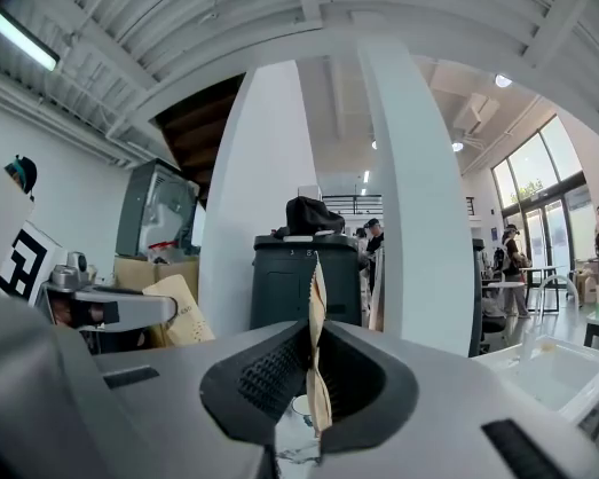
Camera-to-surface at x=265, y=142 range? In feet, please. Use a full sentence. The surface at x=265, y=142 appears at a camera distance of 4.0 ft.
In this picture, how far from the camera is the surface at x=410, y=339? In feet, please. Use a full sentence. The distance between the lens and the surface at x=410, y=339 is 1.1 ft.
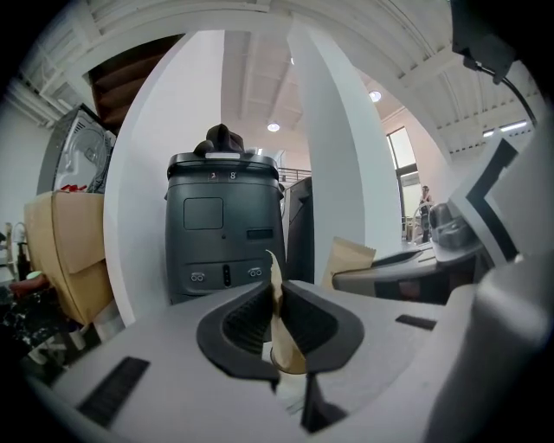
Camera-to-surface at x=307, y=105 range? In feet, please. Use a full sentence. The surface at x=307, y=105 appears at a camera distance of 1.5 ft.
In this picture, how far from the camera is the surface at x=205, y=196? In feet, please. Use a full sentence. The distance between the lens and the surface at x=205, y=196 is 1.5 ft.
